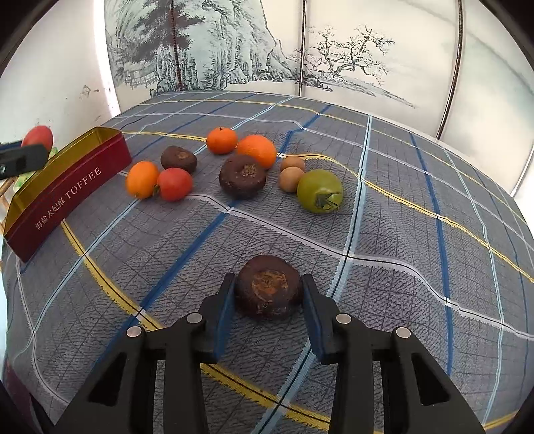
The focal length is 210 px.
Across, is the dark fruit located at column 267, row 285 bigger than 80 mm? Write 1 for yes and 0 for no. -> 0
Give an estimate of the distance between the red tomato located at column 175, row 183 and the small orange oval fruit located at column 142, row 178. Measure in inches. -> That's roughly 1.5 in.
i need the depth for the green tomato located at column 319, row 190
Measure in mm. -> Estimated at 154 mm.
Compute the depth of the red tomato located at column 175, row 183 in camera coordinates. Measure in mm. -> 168 mm.
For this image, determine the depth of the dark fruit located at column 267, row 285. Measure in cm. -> The dark fruit located at column 267, row 285 sits about 10.4 cm away.
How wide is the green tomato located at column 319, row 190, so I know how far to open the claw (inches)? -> It's about 1.5 in across.
